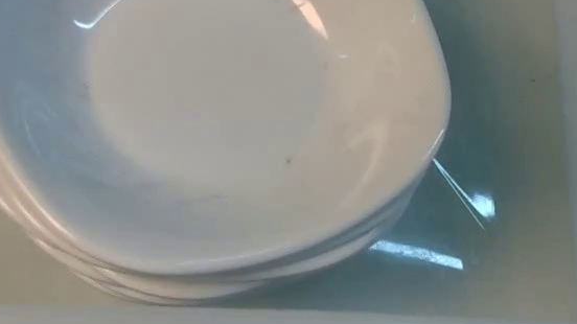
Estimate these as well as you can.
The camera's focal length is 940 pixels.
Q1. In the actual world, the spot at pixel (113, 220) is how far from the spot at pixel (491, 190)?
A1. 148 millimeters

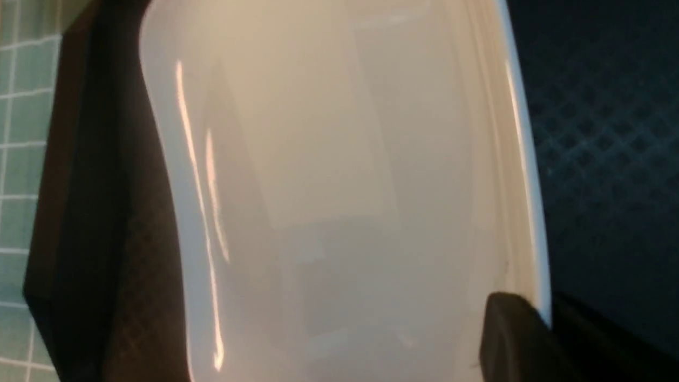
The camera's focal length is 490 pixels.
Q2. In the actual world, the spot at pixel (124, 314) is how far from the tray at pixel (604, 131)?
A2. 290 millimeters

